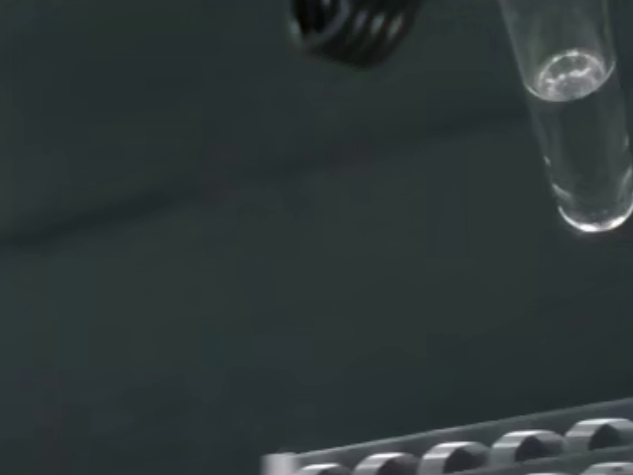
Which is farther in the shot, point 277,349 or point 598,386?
point 277,349

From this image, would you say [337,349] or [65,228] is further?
[65,228]

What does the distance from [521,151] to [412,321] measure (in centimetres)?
10.2

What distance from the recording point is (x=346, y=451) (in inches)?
17.42

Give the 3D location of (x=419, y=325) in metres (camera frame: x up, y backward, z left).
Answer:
(-0.038, -0.468, -0.045)

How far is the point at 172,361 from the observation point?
0.500 meters

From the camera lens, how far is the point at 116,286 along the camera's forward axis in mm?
540

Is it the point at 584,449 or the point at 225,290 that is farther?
the point at 225,290

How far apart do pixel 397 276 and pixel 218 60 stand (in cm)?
19.9

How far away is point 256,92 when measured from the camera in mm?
591

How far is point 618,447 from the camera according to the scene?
0.408 m

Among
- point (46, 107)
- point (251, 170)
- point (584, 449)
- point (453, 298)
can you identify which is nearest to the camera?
point (584, 449)

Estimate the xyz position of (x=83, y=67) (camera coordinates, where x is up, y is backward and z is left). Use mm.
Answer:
(104, -654, 142)

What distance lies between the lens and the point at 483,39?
0.558 meters

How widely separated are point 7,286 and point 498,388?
270mm

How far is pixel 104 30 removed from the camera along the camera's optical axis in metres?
0.669

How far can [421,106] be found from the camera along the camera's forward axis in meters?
0.544

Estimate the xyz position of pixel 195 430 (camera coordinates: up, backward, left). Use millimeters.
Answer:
(-85, -474, 53)

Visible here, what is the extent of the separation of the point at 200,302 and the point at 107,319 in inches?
1.94

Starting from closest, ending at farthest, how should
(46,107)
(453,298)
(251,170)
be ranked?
(453,298) < (251,170) < (46,107)

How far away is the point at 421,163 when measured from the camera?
0.522 metres

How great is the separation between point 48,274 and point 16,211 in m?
0.057

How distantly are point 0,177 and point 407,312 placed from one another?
272 millimetres
